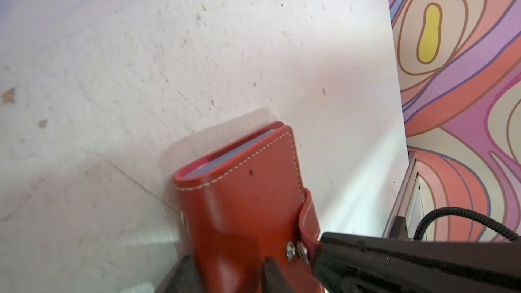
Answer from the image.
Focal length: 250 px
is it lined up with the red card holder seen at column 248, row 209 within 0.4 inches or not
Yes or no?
No.
